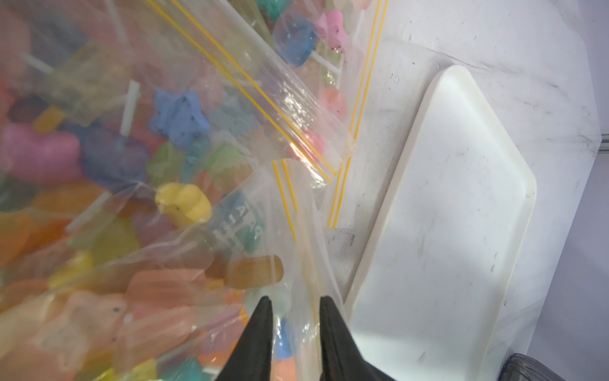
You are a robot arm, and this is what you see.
| remaining gripper advance to the white tray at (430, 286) | 9.0 cm. |
| the yellow zip strip at (235, 62) horizontal side vs hand | Left. |
| fingertip-to-white tray lateral offset | 13.4 cm right. |
| forward distance from fingertips along the gripper's pointing direction to the yellow zip strip at (235, 62) | 4.9 cm. |
